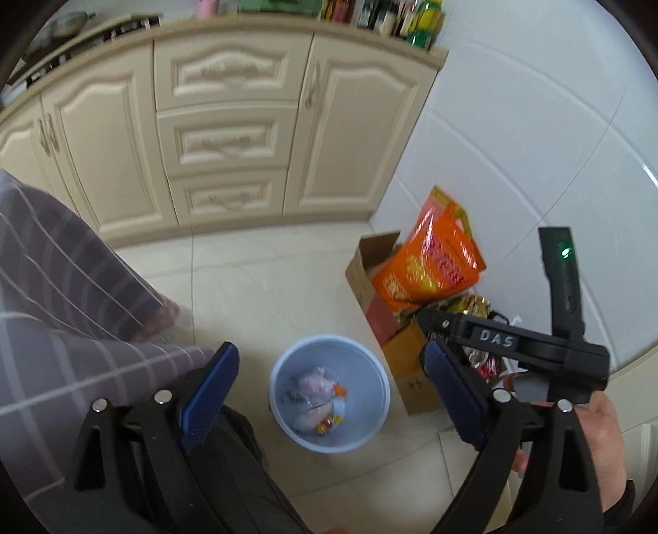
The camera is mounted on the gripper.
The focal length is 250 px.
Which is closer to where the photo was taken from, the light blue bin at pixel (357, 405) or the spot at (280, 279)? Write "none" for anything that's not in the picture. The light blue bin at pixel (357, 405).
